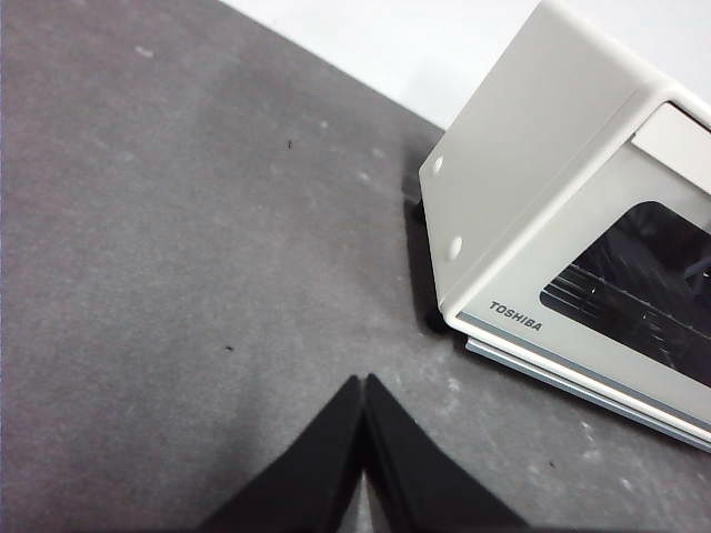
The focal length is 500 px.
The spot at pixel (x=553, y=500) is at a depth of twelve inches.
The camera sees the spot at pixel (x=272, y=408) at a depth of ten inches.
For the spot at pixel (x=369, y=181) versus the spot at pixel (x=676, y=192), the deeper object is the spot at pixel (x=369, y=181).
